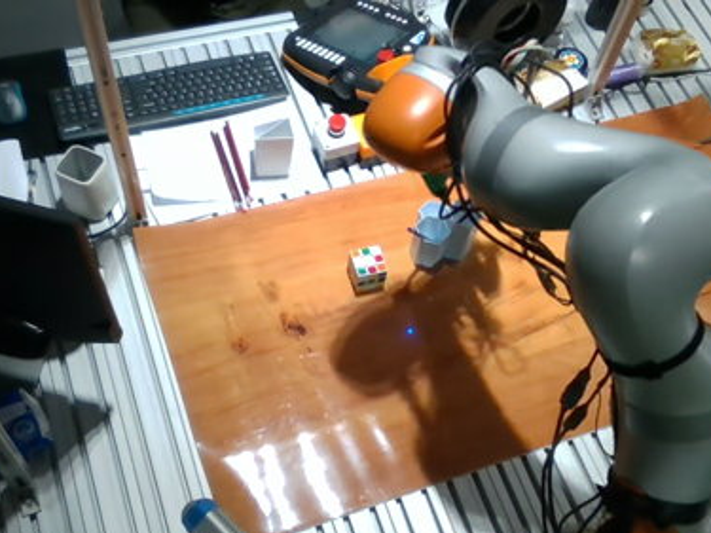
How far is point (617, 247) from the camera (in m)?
0.791
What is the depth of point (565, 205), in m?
0.935
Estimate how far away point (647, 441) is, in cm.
92.2
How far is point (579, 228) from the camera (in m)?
0.830
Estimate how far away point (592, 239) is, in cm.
80.9
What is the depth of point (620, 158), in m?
0.899
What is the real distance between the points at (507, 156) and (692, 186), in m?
0.210
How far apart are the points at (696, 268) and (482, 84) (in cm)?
36.5
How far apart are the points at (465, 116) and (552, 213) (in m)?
0.223
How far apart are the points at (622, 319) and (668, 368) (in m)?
0.081
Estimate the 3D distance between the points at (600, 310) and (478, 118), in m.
0.293
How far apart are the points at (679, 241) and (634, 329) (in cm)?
9.2
